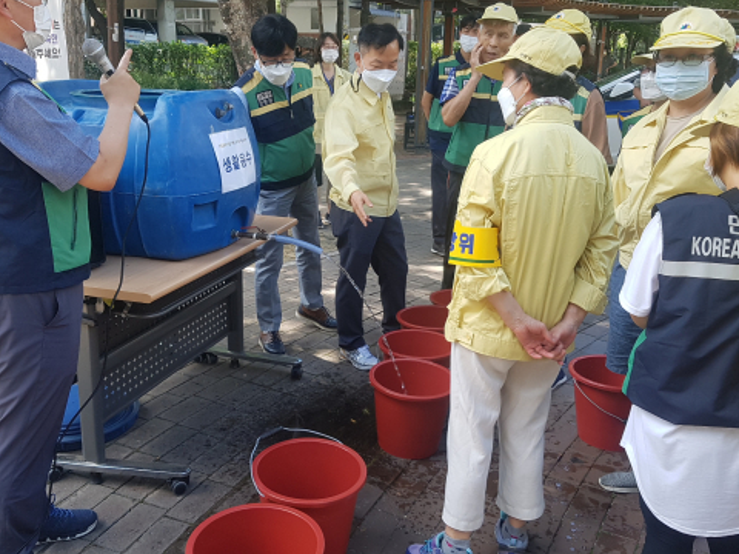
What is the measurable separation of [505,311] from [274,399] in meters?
1.96

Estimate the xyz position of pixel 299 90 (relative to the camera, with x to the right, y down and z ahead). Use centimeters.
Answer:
(-42, -113, 409)

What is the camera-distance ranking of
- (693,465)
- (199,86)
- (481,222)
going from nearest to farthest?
(693,465) → (481,222) → (199,86)

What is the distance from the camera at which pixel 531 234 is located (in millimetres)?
2098

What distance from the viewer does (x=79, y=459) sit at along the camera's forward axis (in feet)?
9.80

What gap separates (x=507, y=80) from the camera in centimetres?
224

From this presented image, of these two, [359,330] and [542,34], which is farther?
[359,330]

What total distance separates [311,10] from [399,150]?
90.4 ft

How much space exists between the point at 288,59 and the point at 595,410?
2.48 metres

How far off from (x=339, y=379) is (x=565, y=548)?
5.50 feet

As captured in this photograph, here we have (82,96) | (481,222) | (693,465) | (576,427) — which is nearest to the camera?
(693,465)

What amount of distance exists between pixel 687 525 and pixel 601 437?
162 cm

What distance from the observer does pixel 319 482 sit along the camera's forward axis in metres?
2.71

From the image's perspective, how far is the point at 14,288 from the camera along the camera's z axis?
199 centimetres

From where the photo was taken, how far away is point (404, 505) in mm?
2918

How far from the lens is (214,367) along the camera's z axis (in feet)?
13.6

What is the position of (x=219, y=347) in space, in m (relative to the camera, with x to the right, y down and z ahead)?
(-0.93, 0.43, 4.25)

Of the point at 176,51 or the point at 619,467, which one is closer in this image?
the point at 619,467

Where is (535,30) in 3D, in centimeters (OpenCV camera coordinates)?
(54, -80, 221)

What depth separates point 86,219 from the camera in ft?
7.13

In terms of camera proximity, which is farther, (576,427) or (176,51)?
(176,51)

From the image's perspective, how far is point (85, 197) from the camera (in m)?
2.14

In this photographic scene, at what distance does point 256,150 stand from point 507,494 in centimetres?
181
